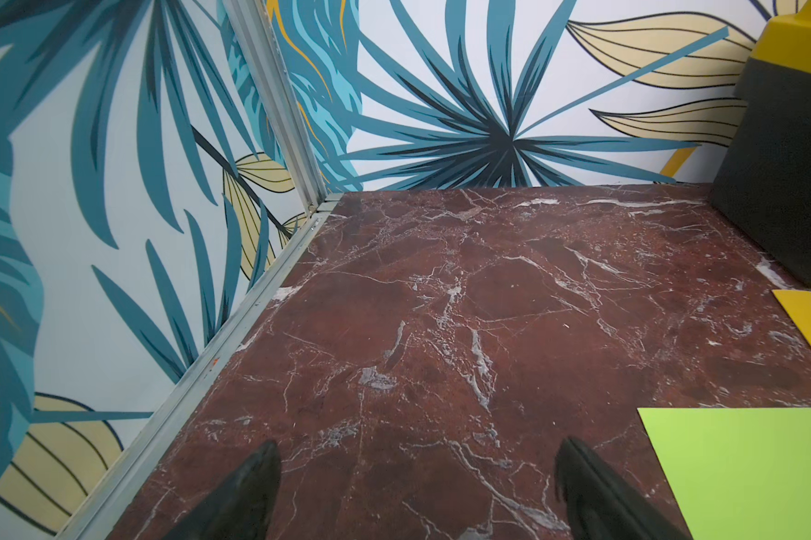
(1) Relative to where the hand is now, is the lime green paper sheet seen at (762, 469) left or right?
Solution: right
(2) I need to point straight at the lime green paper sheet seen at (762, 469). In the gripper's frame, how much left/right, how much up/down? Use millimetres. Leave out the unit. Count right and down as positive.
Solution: 193, 82
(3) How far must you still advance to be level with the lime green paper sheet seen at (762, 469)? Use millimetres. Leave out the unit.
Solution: 46
